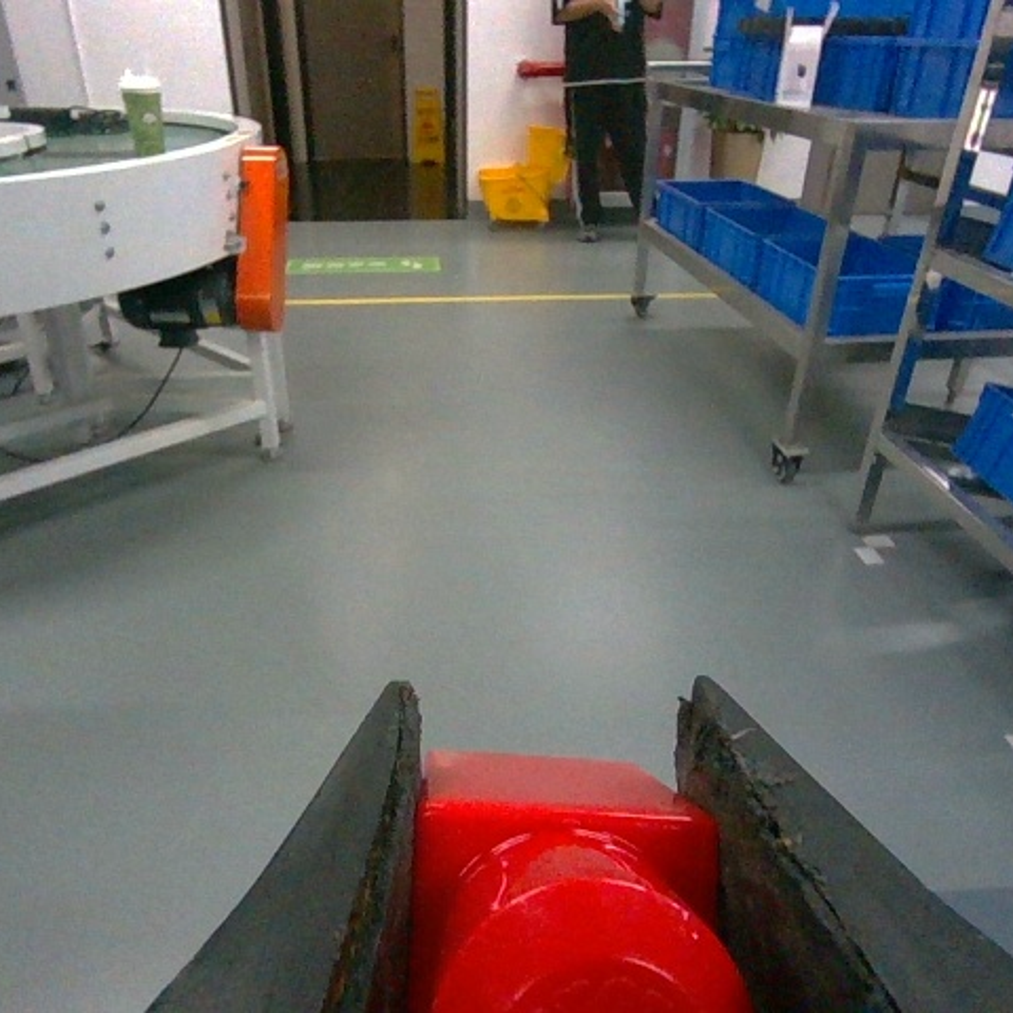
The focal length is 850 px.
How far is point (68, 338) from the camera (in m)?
2.331
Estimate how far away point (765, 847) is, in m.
0.074
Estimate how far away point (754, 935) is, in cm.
7.6
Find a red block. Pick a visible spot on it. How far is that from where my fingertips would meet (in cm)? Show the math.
Where the fingertips would meet: at (544, 719), depth ≈ 10.1 cm
Red block: at (564, 895), depth ≈ 7.1 cm
Ahead = object depth - fingertip depth = 7.1 - 10.1 = -3.0 cm
Right of the fingertips ≈ -0.1 cm
Down from the fingertips ≈ 0.8 cm
Total distance = √(ahead² + right² + down²) = √((-3.0)² + (-0.1)² + 0.8²) = 3.1 cm
